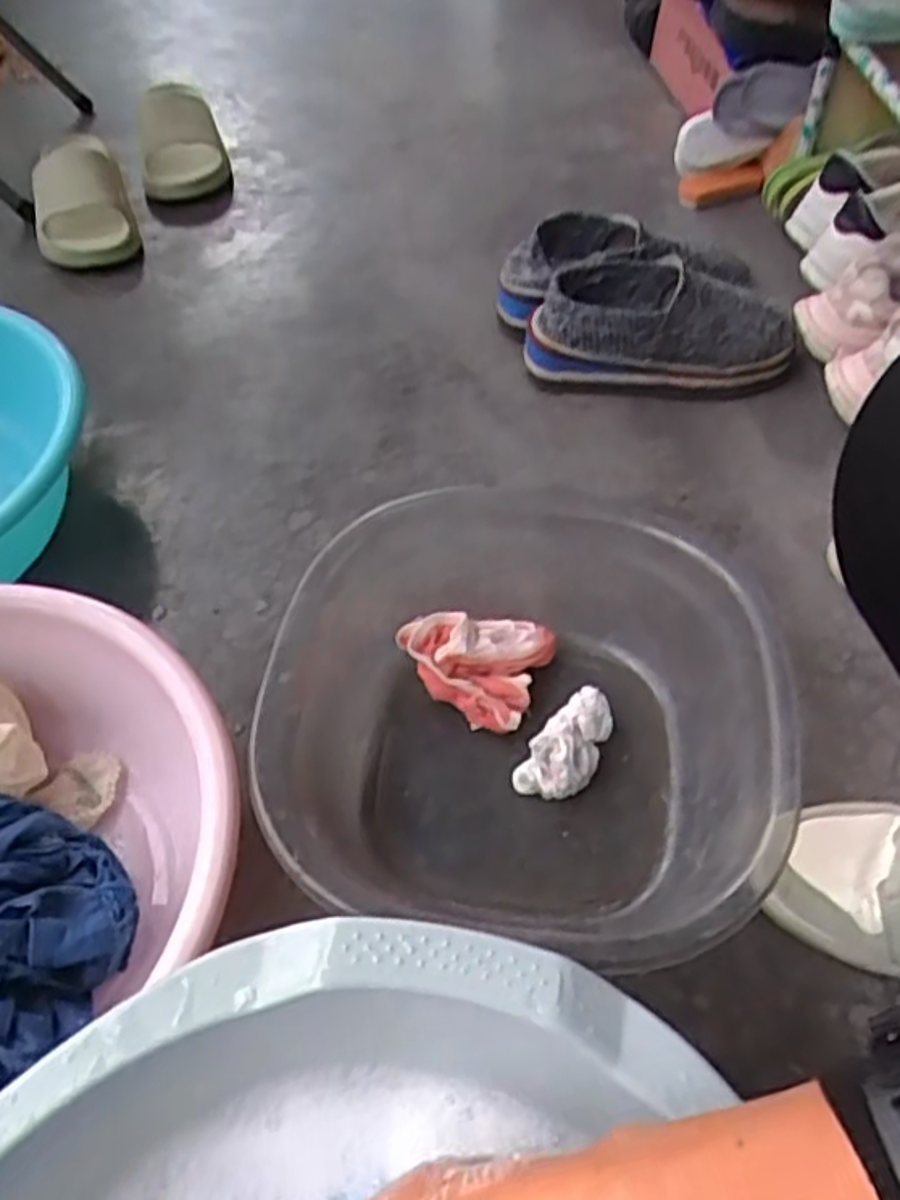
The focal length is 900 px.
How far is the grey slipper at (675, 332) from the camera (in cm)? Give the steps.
Edge pixels: (527, 324), (795, 339)
Physical size across the line of sight ≈ 24.4 cm
Apparent size = sqrt((795 - 527)^2 + (339 - 324)^2) = 268 px
Depth = focal length * physical size / apparent size = 900 * 24.4 / 268 = 81.9 cm
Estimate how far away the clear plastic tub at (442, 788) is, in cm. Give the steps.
Edge pixels: (250, 735), (801, 735)
Physical size across the line of sight ≈ 34.4 cm
Apparent size = 801 - 250 = 551 px
Depth = focal length * physical size / apparent size = 900 * 34.4 / 551 = 56.2 cm
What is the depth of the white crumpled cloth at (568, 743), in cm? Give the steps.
Edge pixels: (600, 690), (540, 797)
Physical size across the line of sight ≈ 7.9 cm
Apparent size = sqrt((600 - 540)^2 + (797 - 690)^2) = 123 px
Depth = focal length * physical size / apparent size = 900 * 7.9 / 123 = 57.8 cm
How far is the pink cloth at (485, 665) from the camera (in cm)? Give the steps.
Edge pixels: (396, 643), (556, 643)
Physical size across the line of sight ≈ 11.0 cm
Apparent size = 556 - 396 = 160 px
Depth = focal length * physical size / apparent size = 900 * 11.0 / 160 = 61.9 cm
